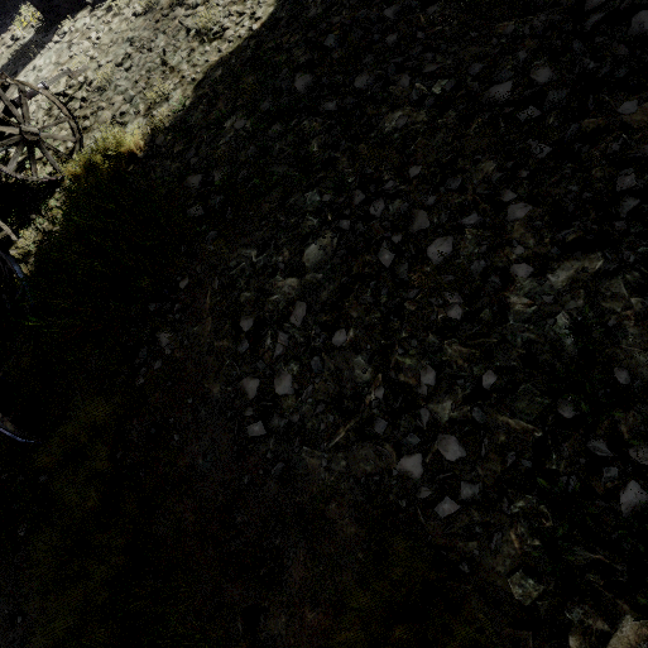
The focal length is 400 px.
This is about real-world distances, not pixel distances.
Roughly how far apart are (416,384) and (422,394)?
0.08 metres

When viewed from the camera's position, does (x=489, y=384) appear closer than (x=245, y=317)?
Yes

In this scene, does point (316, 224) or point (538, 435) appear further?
point (316, 224)

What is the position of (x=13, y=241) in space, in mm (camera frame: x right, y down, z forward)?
(-4028, -1064, 5588)

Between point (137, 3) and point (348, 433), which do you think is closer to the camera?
point (348, 433)

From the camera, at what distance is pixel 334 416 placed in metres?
2.73

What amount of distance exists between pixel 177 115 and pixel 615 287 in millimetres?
5184

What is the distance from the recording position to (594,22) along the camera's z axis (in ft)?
9.39

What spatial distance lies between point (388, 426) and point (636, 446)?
129cm

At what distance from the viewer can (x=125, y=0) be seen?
750 centimetres

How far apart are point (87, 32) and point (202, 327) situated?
7.48 m

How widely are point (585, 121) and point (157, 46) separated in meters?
6.22

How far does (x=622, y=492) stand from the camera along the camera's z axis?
1828mm

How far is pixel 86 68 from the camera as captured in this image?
680 cm

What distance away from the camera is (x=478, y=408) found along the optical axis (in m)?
2.28

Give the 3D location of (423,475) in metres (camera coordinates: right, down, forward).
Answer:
(0.59, 0.89, 2.31)

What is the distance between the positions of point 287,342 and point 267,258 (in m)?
0.88

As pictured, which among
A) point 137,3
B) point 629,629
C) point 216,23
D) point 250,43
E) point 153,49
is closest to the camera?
point 629,629

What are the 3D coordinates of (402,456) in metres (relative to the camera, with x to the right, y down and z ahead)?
(0.48, 0.81, 2.41)

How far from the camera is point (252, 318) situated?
11.1ft

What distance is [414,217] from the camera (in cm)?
301

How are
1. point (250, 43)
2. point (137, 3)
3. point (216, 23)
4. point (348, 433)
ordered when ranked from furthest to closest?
point (137, 3) → point (216, 23) → point (250, 43) → point (348, 433)

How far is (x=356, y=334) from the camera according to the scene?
2886mm
